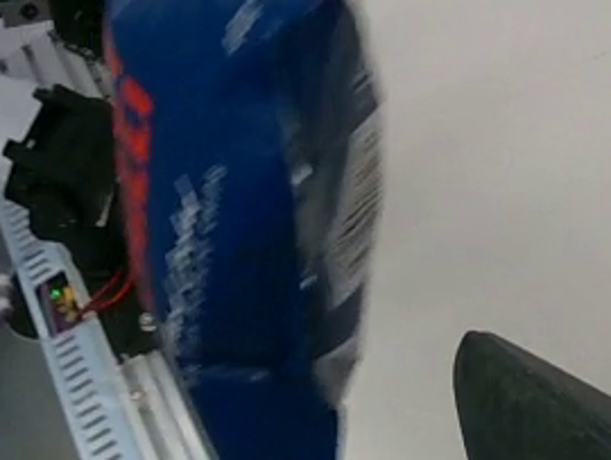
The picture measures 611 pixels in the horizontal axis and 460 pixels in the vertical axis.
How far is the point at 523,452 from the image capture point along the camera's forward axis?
122 millimetres

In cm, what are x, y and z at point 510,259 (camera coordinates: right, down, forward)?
(13.2, 1.9, 59.7)

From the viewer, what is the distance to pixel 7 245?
724mm

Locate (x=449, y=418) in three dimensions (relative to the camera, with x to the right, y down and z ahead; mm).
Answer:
(85, 113, 545)

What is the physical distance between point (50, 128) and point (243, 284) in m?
0.462

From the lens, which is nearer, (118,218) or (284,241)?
(284,241)

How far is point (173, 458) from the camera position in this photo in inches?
22.55

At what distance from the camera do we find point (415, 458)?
53.5cm

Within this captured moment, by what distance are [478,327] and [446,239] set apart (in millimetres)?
71

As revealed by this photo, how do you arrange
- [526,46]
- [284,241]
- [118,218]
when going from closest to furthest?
[284,241] < [118,218] < [526,46]

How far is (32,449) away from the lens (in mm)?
605

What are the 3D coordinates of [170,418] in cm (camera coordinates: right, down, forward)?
(-9.1, 12.7, 59.0)

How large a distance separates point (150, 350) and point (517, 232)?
263mm

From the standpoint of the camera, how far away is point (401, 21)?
752 millimetres

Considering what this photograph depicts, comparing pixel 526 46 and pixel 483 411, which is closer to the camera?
pixel 483 411

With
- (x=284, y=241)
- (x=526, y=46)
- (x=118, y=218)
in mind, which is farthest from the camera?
(x=526, y=46)

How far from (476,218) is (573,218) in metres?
0.062

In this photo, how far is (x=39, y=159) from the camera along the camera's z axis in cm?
55.7

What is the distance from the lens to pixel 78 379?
24.65 inches

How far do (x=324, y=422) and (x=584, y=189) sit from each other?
0.499 m

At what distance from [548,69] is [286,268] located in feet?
1.925

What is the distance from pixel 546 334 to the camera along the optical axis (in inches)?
22.03
